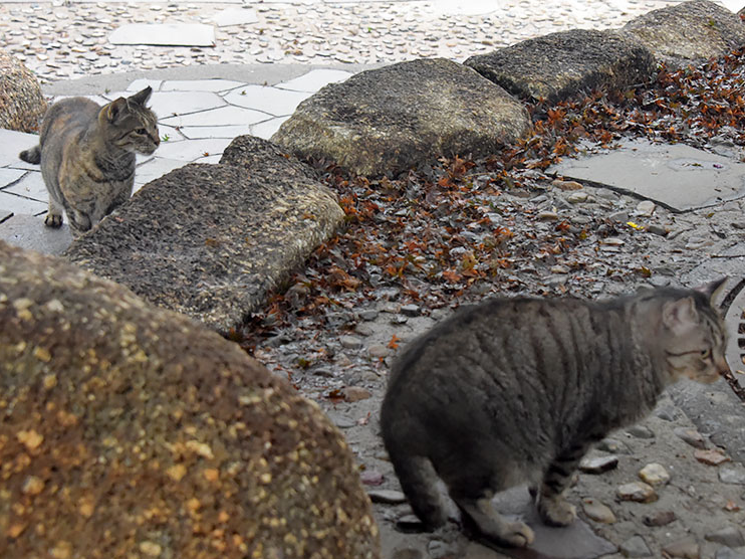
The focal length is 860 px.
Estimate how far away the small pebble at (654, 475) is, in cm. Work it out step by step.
Endpoints: (638, 474), (669, 474)
Actual size ≈ 12.2 cm
Apparent size = 669 − 638 = 31 px
Distance = focal length × actual size ÷ apparent size = 860 × 12.2 ÷ 31 = 338.5 cm
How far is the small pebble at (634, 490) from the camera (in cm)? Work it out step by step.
Endpoints: (616, 490), (658, 495)
Actual size ≈ 16.2 cm
Apparent size = √((658 − 616)² + (495 − 490)²) = 42 px
Distance = focal length × actual size ÷ apparent size = 860 × 16.2 ÷ 42 = 331.7 cm
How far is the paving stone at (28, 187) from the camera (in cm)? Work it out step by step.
Endpoints: (2, 189), (47, 201)
Actual size ≈ 35.8 cm
Apparent size = √((47 − 2)² + (201 − 189)²) = 47 px
Distance = focal length × actual size ÷ apparent size = 860 × 35.8 ÷ 47 = 655.1 cm
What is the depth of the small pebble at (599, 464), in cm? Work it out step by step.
Endpoints: (579, 467), (618, 462)
Actual size ≈ 15.9 cm
Apparent size = √((618 − 579)² + (467 − 462)²) = 39 px
Distance = focal length × actual size ÷ apparent size = 860 × 15.9 ÷ 39 = 350.6 cm
